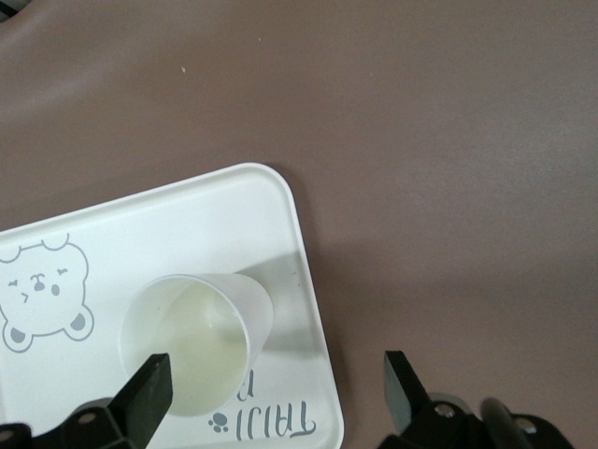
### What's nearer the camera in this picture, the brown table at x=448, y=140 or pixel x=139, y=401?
pixel x=139, y=401

